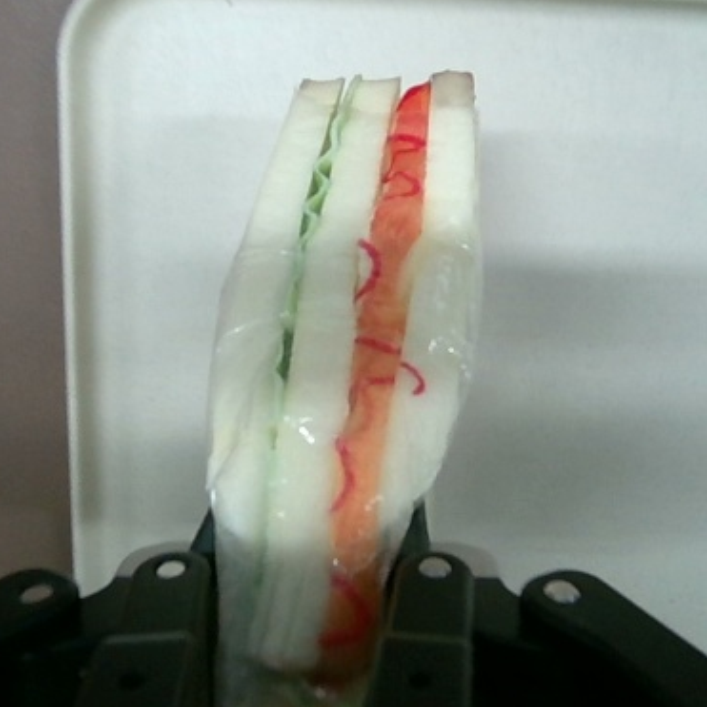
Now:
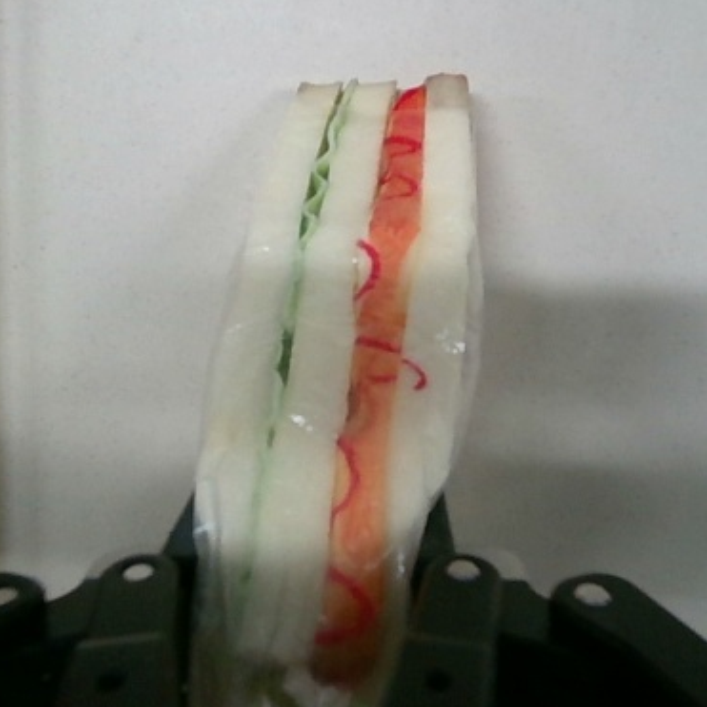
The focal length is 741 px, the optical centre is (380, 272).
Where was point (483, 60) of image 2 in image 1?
[492, 125]
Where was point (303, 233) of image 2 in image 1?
moved
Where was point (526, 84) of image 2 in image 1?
[525, 152]
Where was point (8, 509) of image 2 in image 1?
[105, 497]
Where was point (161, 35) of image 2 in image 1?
[231, 113]
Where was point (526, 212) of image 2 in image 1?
[525, 252]
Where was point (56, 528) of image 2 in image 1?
[145, 512]
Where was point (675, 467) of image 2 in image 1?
[641, 448]
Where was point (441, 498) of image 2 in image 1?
on the gripper
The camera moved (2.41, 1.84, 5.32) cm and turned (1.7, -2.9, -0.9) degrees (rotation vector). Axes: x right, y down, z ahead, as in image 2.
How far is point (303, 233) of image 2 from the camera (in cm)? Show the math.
In image 1: it moved, so can't triangulate
Estimated depth ≈ 16.7 cm
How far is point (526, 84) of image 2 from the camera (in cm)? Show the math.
In image 1: (525, 152)
Lens distortion: small
Without the rotation = (525, 152) rotated by (-1.7, 2.9, 0.9) degrees = (565, 176)
Disparity in y = 176 - 84 = 92 px
Pixels from centre = 176 - 272 = -96 px
Depth = (focal length × move down - pixels from centre × move ahead) / disparity = (741 × 1.84 - (-96) × 5.32) / 92 = (1363.44 - (-510.72)) / 92 = 1874.16 / 92 = 20.4 cm
